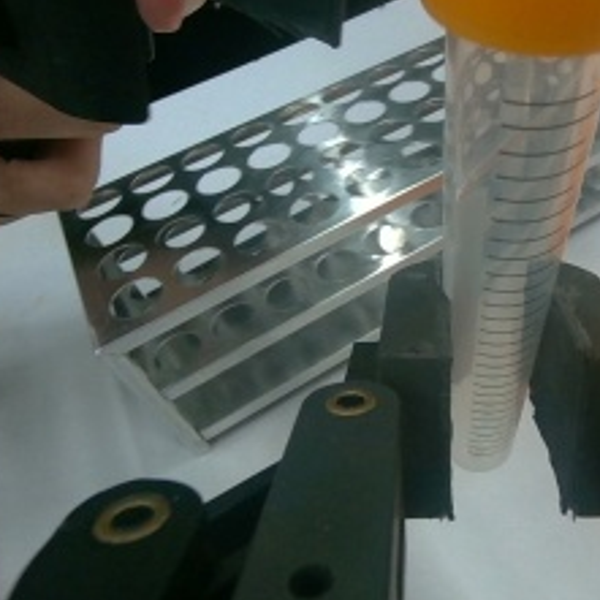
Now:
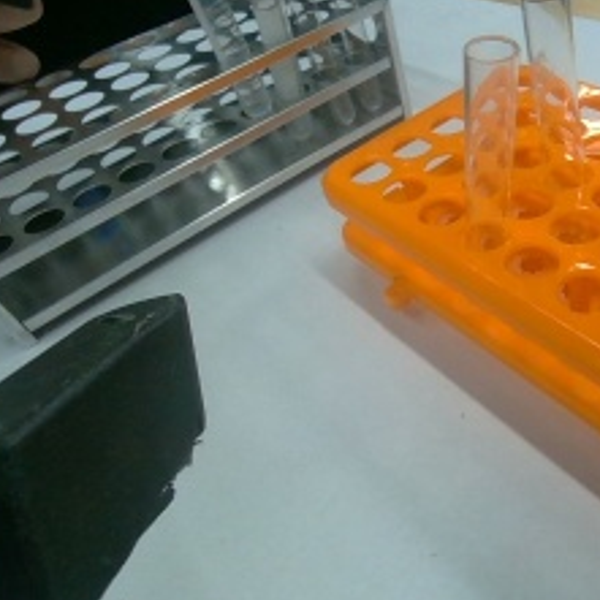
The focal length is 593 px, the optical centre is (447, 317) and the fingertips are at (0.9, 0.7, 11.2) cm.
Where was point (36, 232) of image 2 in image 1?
[227, 333]
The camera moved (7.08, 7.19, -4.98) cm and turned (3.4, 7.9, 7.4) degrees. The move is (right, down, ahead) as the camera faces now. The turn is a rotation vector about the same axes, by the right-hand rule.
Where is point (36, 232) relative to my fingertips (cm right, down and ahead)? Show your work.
Same point in image 1: (227, 333)
Lens distortion: small
Corrected for the turn = (227, 333) rotated by (-3.4, -7.9, -7.4) degrees = (134, 406)
Shift in y = 406 − 232 = 174 px
Pixels from centre = 406 − 317 = 89 px
Depth = (focal length × move down − pixels from centre × move ahead) / shift = (593 × 7.19 − 89 × (-4.98)) / 174 = (4263.67 − (-443.22)) / 174 = 4706.89 / 174 = 27.1 cm
Right of the camera ≈ -19.0 cm
Down from the camera ≈ -3.9 cm
From the fingertips = (right, down, depth) − fingertips = (-19.0, -3.9, 27.1) − (0.9, 0.7, 11.2) = (-19.9, -4.6, 15.9) cm
Is that point where the fingertips would close? no
